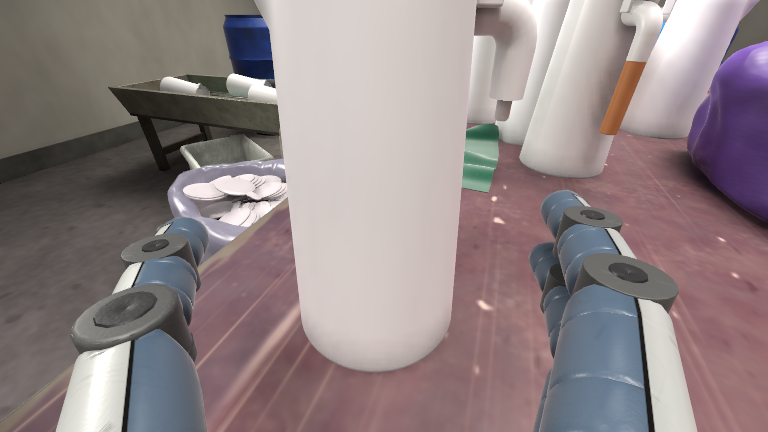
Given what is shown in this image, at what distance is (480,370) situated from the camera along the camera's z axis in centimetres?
22.7

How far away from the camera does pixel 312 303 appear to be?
8.43 inches

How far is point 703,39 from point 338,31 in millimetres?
792

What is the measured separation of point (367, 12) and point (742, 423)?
0.324 metres

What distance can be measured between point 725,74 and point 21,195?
3.031 meters

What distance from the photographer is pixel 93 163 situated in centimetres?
228.2

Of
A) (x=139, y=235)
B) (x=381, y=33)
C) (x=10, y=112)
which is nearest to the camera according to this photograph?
(x=381, y=33)

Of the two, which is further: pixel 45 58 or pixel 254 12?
pixel 254 12

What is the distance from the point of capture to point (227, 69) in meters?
3.474

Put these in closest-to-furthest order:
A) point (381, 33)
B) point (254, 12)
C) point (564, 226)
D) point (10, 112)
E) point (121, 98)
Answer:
point (564, 226) < point (381, 33) < point (121, 98) < point (10, 112) < point (254, 12)

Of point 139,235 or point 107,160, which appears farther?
point 107,160

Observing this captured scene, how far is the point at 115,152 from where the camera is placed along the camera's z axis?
2465mm

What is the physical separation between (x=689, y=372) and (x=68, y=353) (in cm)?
149.6

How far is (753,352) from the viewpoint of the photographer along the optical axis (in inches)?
9.45

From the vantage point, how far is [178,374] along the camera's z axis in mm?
62

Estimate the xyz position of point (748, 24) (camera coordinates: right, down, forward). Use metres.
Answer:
(3.604, -1.894, 3.081)

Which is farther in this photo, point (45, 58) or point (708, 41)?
point (45, 58)

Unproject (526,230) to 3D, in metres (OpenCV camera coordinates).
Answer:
(0.172, 0.017, 0.376)

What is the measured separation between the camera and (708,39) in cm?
56.8

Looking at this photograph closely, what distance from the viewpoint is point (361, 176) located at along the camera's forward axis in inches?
5.95

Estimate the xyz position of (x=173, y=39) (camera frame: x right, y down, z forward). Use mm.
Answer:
(-1934, -1622, 2864)

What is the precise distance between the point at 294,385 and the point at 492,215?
30.0 cm

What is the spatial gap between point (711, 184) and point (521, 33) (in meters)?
0.527
